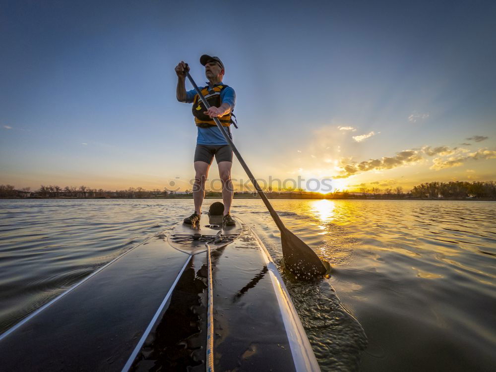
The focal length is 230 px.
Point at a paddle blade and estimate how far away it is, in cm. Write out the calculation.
Location: (300, 257)
Edges: (280, 230), (317, 276)
Apparent size = √((317 − 280)² + (276 − 230)²) = 59 px
True size ≈ 39.7 cm
Depth = focal length × true size ÷ apparent size = 230 × 39.7 ÷ 59 = 154.8 cm
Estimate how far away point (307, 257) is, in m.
1.518
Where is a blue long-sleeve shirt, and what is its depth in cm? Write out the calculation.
Location: (213, 130)
Edges: (208, 145), (219, 83)
Apparent size = √((219 − 208)² + (145 − 83)²) = 63 px
True size ≈ 65.5 cm
Depth = focal length × true size ÷ apparent size = 230 × 65.5 ÷ 63 = 239.1 cm
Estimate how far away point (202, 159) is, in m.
2.360
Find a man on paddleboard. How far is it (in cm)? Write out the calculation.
Location: (209, 131)
Edges: (205, 54), (224, 223)
Apparent size = √((224 − 205)² + (223 − 54)²) = 170 px
True size ≈ 177.9 cm
Depth = focal length × true size ÷ apparent size = 230 × 177.9 ÷ 170 = 240.7 cm
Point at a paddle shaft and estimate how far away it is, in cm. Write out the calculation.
Location: (241, 160)
Edges: (186, 73), (282, 230)
Apparent size = √((282 − 186)² + (230 − 73)²) = 184 px
True size ≈ 156.1 cm
Depth = focal length × true size ÷ apparent size = 230 × 156.1 ÷ 184 = 195.1 cm
